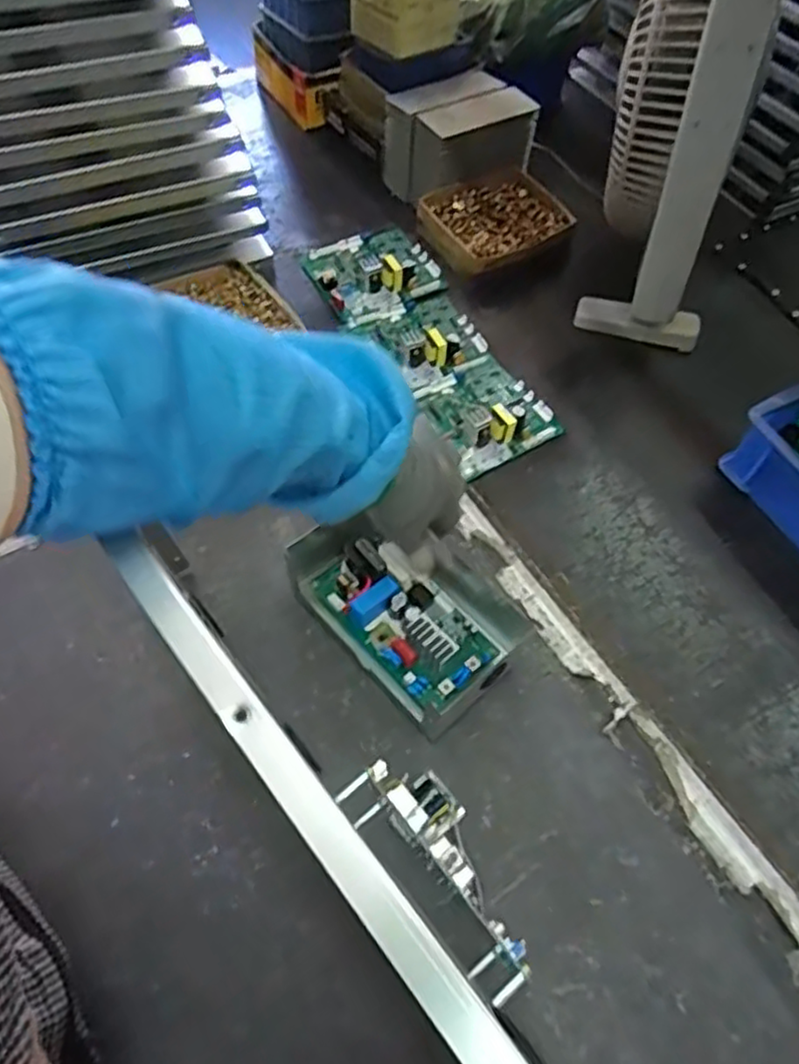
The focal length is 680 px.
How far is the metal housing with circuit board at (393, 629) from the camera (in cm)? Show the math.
Edge pixels: (314, 529), (476, 700)
Real size ≈ 20.6 cm
Apparent size = √((476 - 314)² + (700 - 529)²) = 236 px
Distance from the camera = focal length × real size / apparent size = 680 × 20.6 / 236 = 59.4 cm
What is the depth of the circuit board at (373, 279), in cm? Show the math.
Edge pixels: (327, 303), (421, 243)
Real size ≈ 14.1 cm
Apparent size = √((421 - 327)² + (303 - 243)²) = 112 px
Distance from the camera = focal length × real size / apparent size = 680 × 14.1 / 112 = 85.6 cm
